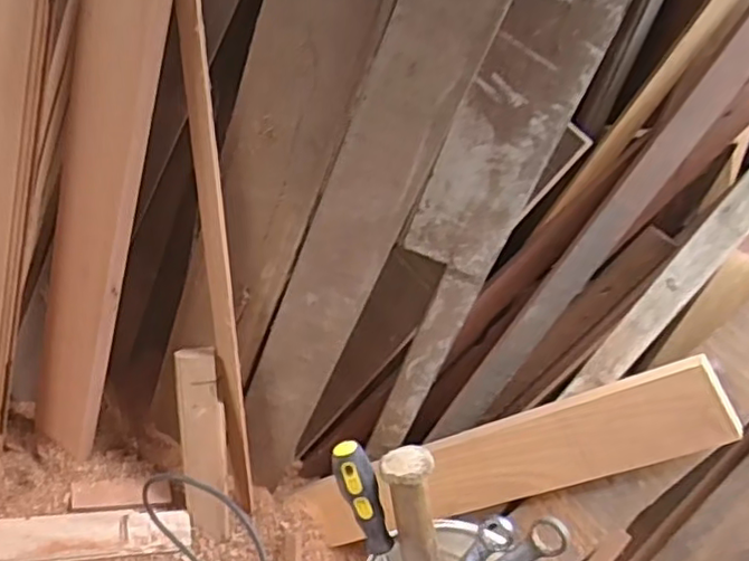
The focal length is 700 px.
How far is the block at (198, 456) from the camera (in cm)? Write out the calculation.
Edge pixels: (195, 347), (212, 539)
Actual size: about 30.9 cm
Size in pixels = sqrt((212 - 195)^2 + (539 - 347)^2) = 193 px
Distance = focal length * actual size / size in pixels = 700 * 30.9 / 193 = 112.1 cm
